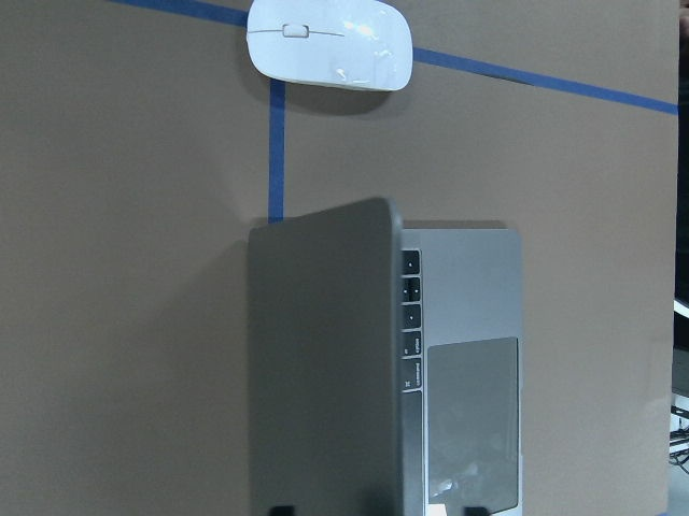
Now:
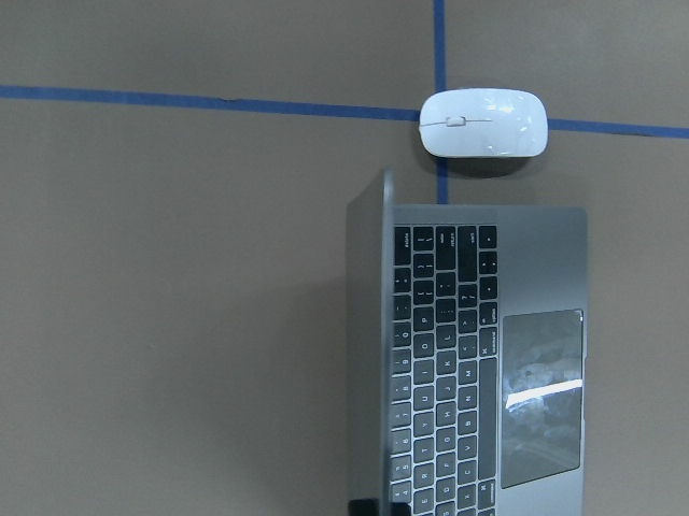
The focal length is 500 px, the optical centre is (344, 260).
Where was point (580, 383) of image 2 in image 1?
moved
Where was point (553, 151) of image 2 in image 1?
[416, 86]
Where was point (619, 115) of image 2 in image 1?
[491, 53]
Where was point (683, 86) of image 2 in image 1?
[557, 29]
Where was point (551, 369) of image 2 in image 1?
moved
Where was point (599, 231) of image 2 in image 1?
[464, 191]
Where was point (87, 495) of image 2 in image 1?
out of view
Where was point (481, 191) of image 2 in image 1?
[329, 133]
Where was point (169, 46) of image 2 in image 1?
out of view
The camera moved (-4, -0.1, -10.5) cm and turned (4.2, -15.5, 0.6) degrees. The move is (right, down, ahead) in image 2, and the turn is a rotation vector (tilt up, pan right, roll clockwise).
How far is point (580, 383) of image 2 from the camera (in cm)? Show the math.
In image 1: it moved, so can't triangulate
Estimated depth: about 39.1 cm
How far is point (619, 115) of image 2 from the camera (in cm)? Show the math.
In image 1: (491, 53)
Lens distortion: small
With the camera's turn undone = (491, 53) rotated by (-4.2, 15.5, -0.6) degrees = (645, 70)
Shift in y = 70 - 115 = -45 px
Pixels from centre = 70 - 260 = -190 px
Depth = (focal length * move down - pixels from centre * move ahead) / shift = (500 * (-0.1) - (-190) * (-10.5)) / (-45) = (-50 - 1995) / (-45) = -2045 / (-45) = 45.4 cm
